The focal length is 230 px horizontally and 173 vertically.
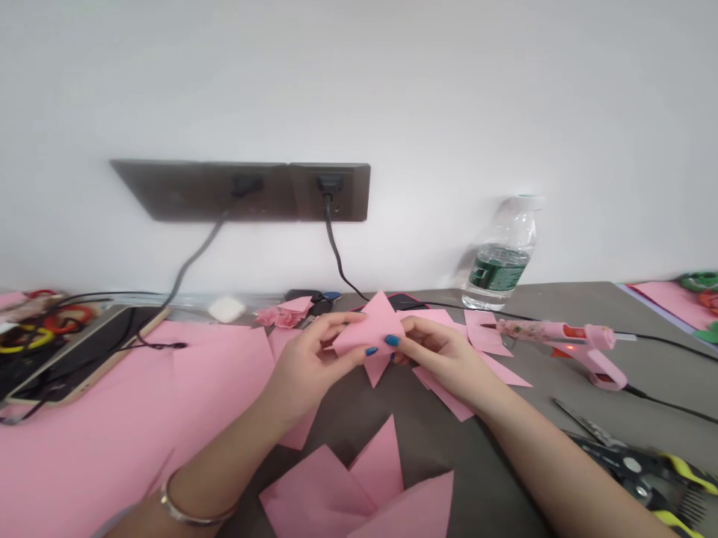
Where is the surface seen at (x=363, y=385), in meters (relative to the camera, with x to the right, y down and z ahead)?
(0.005, 0.171, 0.257)

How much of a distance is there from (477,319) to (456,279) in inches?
3.95

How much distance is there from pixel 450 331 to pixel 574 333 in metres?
0.138

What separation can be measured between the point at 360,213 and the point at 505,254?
0.670 ft

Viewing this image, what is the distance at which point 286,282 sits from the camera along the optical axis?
1.339 ft

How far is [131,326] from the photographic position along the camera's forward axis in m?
0.394

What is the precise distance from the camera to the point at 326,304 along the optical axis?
37.6 centimetres

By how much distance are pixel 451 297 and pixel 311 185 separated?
1.065ft

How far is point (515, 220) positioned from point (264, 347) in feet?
1.229

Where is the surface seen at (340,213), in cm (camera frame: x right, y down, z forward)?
(-2.2, -8.9, 28.1)

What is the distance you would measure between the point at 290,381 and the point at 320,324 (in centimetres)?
6.5

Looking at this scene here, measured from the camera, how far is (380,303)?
0.268m

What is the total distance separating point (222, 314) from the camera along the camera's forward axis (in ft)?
1.118

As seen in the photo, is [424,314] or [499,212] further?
[424,314]

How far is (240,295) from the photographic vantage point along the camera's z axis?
16.06 inches

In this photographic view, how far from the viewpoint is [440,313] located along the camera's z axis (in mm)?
350

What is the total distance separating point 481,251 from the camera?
328 mm

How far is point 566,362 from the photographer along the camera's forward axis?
0.283m

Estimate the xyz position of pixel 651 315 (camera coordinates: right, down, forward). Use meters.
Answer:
(0.450, 0.095, 0.364)
